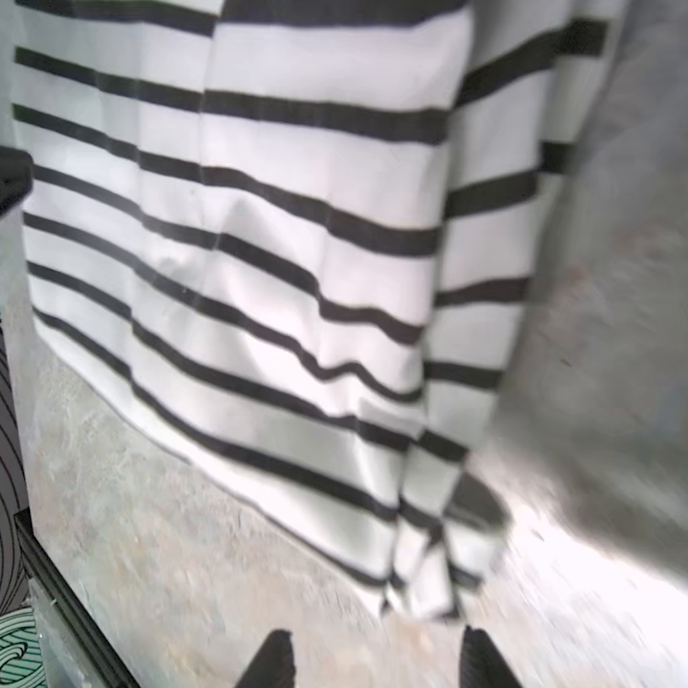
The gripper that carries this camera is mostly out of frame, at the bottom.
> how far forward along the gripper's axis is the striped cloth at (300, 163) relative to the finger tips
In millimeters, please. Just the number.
64
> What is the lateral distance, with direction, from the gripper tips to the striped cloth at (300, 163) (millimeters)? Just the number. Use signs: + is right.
-17
